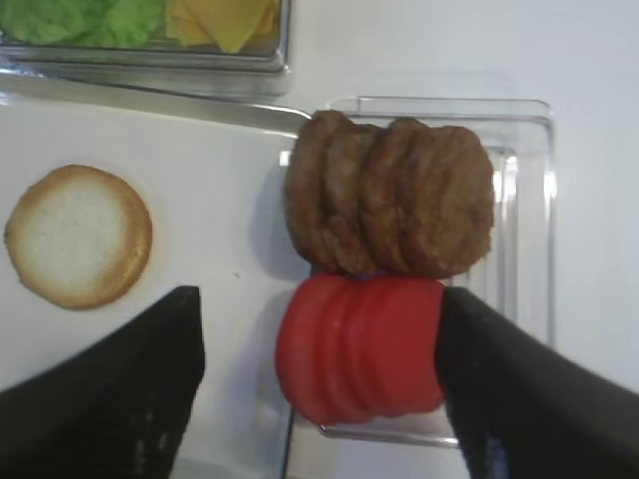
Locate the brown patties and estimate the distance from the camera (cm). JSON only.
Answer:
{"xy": [391, 196], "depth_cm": 27.2}

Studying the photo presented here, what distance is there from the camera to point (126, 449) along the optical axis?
80mm

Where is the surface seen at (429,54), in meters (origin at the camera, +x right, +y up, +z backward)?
(0.076, 0.129, -0.345)

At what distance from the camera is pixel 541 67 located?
33.8 centimetres

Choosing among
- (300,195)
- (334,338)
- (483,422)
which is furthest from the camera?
(334,338)

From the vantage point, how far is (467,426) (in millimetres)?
102

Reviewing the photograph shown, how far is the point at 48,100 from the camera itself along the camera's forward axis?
1.209 ft

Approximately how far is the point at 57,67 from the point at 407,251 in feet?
0.843

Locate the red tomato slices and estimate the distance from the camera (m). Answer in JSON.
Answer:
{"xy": [360, 345], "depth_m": 0.278}

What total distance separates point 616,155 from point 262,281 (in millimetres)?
251

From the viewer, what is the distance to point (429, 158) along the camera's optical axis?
0.894ft

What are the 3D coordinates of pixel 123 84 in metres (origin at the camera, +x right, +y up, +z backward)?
(-0.135, 0.107, -0.346)

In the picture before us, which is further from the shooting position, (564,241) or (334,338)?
(564,241)

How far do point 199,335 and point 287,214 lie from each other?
14.5cm

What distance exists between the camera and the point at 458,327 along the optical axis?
10.5 centimetres

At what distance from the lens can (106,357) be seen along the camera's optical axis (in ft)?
0.275

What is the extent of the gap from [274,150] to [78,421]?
0.298 meters

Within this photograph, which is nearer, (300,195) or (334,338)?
(300,195)

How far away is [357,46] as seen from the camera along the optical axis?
1.150 feet
